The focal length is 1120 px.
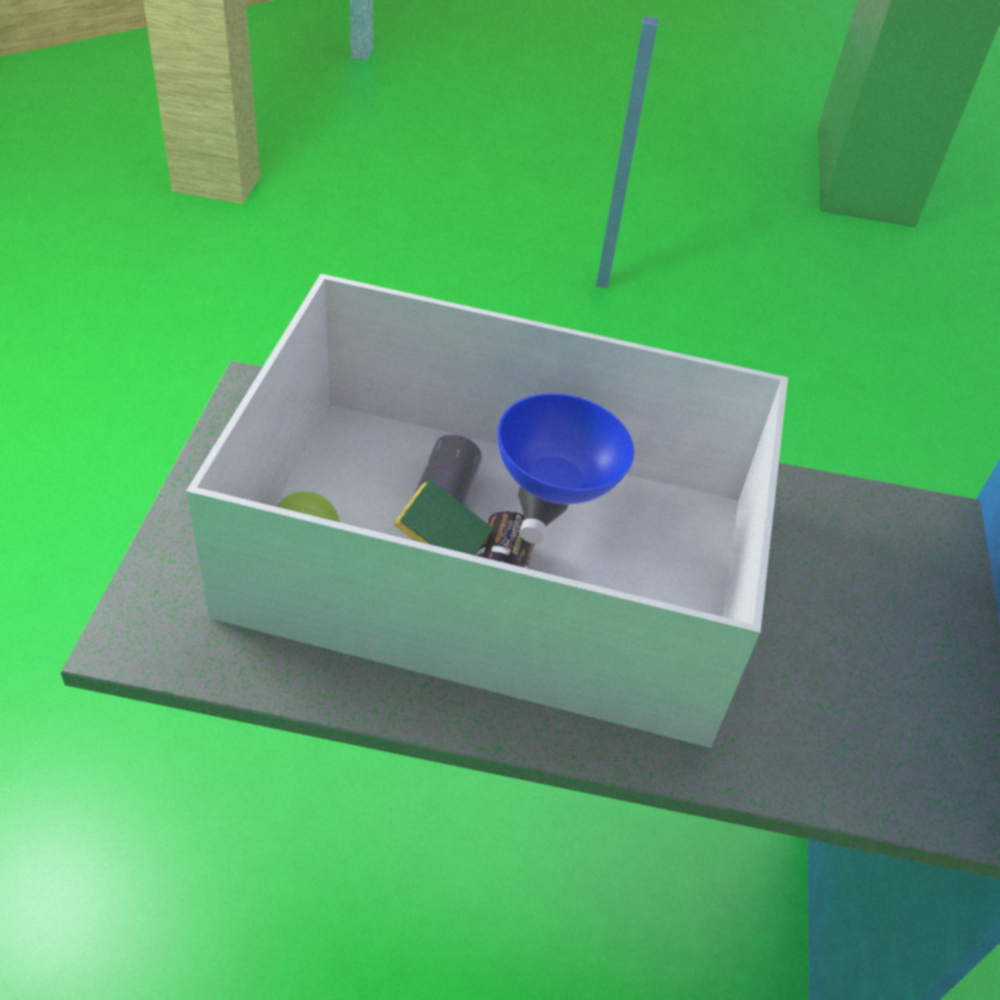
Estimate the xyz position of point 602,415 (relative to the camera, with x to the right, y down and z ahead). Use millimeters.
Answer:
(125, -103, 1364)

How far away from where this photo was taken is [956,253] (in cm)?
354.0

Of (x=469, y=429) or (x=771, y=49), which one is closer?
(x=469, y=429)

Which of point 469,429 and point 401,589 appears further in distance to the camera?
point 469,429

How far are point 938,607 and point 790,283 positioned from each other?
6.909 ft

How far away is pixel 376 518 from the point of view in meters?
1.44

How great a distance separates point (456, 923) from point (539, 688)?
2.910 feet

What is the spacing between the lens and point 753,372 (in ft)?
4.49

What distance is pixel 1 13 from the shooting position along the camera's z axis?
3795mm

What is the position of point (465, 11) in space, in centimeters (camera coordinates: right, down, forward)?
(-13.7, -193.5, 443.1)

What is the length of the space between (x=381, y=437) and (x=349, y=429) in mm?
47

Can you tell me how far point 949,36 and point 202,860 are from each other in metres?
2.92

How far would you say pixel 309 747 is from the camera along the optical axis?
85.32 inches

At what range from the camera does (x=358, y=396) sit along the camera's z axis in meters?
1.56

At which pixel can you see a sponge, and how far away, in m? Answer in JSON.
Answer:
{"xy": [442, 521], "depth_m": 1.329}

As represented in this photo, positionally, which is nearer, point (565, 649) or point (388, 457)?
point (565, 649)

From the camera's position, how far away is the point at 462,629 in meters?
1.21

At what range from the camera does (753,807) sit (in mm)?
1211
